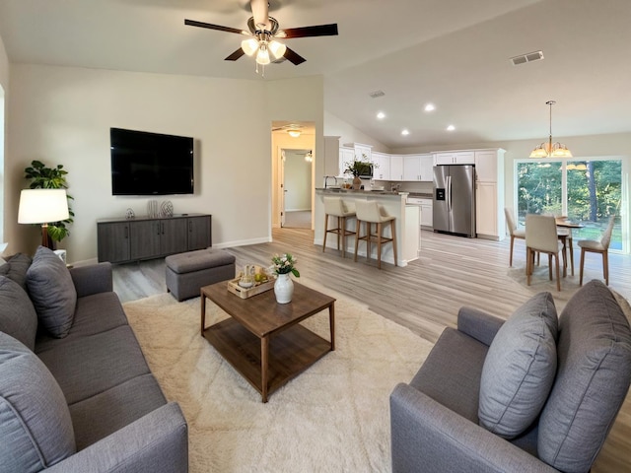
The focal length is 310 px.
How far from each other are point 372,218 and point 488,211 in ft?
13.6

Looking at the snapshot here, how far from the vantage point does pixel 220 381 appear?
204cm

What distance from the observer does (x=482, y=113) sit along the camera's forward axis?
6328 millimetres

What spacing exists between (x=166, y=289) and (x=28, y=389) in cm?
298

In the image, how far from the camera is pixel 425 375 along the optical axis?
1443mm

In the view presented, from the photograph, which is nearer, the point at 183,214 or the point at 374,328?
the point at 374,328

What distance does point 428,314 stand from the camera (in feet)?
10.0

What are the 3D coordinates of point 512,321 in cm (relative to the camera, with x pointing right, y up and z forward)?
(79, -34, 127)

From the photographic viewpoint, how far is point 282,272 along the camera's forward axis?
2229mm

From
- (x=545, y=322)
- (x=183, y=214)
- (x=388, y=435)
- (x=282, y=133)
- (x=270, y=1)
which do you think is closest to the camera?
(x=545, y=322)

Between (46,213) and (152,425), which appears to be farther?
(46,213)

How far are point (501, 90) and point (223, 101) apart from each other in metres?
4.89

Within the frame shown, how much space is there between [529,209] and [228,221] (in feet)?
22.3

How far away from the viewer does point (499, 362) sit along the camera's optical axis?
1.08 meters

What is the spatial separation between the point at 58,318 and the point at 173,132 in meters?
4.32

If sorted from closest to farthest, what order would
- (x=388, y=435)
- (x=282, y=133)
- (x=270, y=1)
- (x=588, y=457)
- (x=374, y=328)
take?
1. (x=588, y=457)
2. (x=388, y=435)
3. (x=374, y=328)
4. (x=270, y=1)
5. (x=282, y=133)

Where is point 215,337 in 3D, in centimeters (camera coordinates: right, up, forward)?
(-77, -78, 243)

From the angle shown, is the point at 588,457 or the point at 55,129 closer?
the point at 588,457

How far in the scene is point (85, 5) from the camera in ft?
10.4

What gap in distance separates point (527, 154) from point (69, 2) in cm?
831

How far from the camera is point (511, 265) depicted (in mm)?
4887

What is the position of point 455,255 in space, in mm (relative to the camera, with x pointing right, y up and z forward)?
(2506, -345, 5637)

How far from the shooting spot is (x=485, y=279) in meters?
4.23
